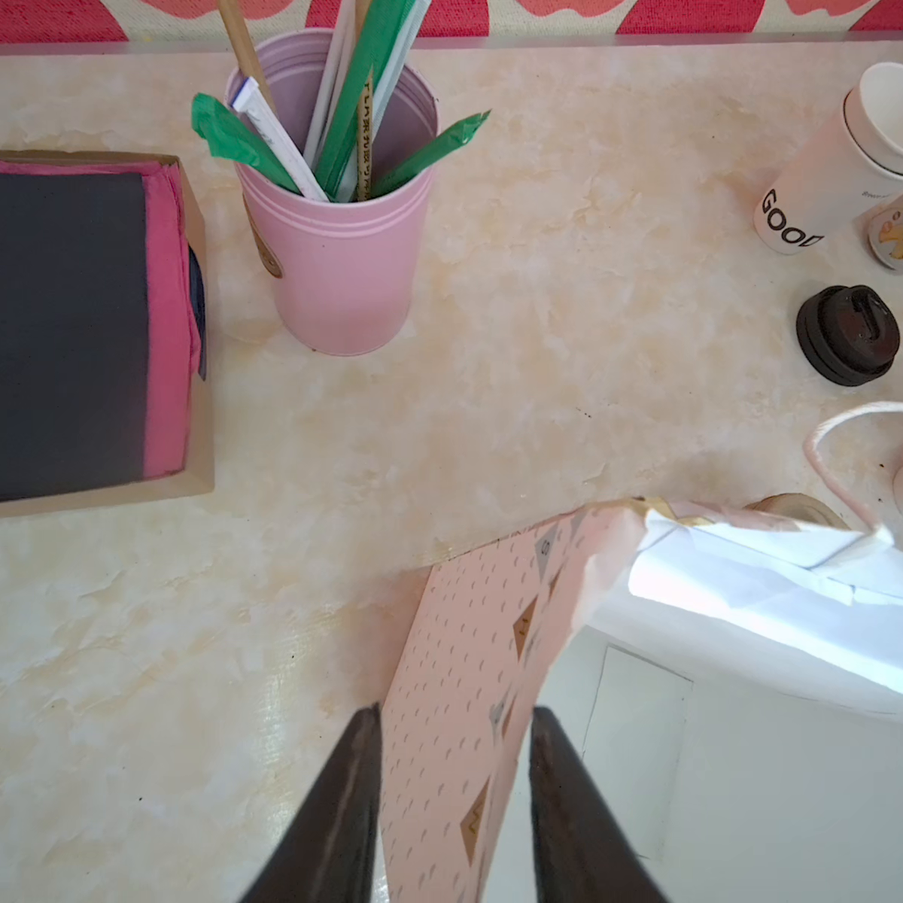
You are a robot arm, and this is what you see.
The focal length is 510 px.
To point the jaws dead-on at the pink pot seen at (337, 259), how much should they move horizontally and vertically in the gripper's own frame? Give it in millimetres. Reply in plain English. It's 60 mm left and 46 mm up in the gripper's frame.
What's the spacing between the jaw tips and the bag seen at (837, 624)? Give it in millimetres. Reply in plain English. Around 117 mm to the bag.
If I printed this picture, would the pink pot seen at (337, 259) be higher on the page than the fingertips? Yes.
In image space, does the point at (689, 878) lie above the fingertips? No.
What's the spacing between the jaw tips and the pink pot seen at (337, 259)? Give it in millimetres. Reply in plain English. Around 242 mm to the pink pot.
